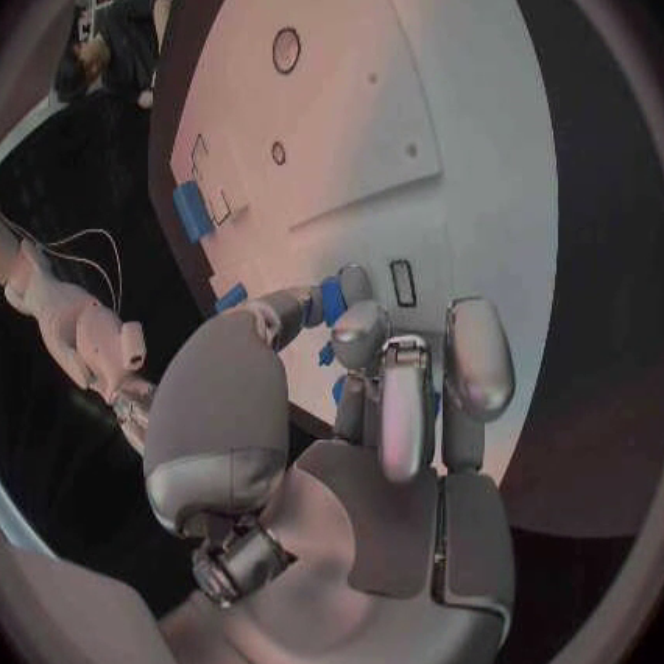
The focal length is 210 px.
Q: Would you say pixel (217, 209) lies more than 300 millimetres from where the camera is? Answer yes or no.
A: no
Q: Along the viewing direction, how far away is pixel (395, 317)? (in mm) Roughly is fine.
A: 133 millimetres
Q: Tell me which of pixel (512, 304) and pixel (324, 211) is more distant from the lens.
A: pixel (324, 211)
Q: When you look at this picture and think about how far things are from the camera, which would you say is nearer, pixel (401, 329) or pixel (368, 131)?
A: pixel (368, 131)
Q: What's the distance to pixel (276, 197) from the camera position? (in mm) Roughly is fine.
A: 140 millimetres
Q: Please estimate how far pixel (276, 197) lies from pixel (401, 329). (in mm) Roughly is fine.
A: 116 millimetres
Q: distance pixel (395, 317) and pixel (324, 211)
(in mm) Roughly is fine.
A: 69 millimetres
